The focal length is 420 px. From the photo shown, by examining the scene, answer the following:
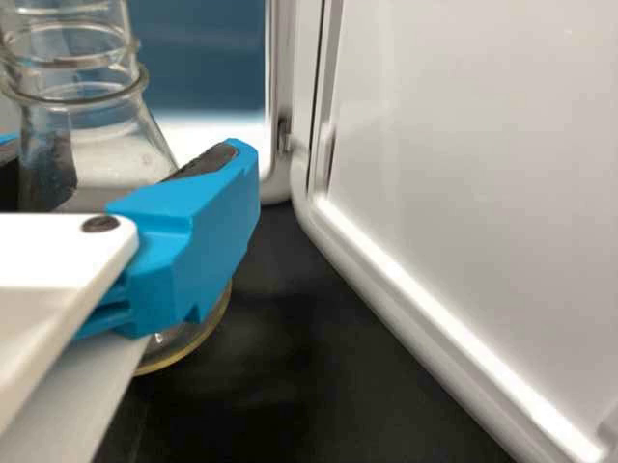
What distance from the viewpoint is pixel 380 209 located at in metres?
0.23

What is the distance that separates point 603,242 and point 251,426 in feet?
0.50

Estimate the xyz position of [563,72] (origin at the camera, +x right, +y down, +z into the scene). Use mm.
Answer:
(77, -48, 127)

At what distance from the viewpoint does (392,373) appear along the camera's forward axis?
0.694ft

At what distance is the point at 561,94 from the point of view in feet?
0.42

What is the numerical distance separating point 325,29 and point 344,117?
45 mm

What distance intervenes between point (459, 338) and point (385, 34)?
14.0 cm

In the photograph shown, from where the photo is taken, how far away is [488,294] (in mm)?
176

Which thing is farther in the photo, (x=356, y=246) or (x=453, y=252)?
(x=356, y=246)

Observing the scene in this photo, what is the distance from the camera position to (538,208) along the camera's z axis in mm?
146

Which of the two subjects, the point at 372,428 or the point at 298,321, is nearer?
the point at 372,428

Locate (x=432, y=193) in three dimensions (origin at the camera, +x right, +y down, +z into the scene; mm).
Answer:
(57, -17, 189)

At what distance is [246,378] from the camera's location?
20.3 cm

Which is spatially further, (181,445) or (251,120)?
(251,120)

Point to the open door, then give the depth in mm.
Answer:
(463, 192), 172 mm

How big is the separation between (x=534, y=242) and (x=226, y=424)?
145mm

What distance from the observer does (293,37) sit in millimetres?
254

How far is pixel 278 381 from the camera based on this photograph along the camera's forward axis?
0.20 m

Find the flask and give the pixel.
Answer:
[83,125]
